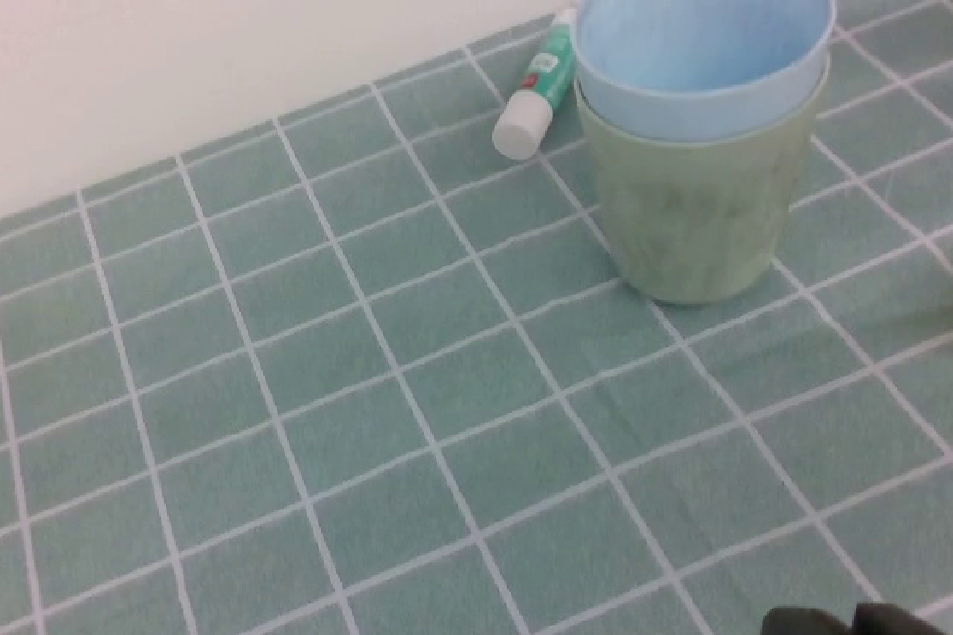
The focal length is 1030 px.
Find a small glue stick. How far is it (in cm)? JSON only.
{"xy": [525, 123], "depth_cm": 44.4}
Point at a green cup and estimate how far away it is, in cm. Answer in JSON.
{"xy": [695, 212], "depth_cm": 33.5}
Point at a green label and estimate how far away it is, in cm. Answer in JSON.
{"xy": [550, 72], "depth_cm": 46.1}
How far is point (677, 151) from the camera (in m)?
0.313
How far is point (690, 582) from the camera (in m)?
0.317
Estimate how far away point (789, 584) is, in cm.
31.1
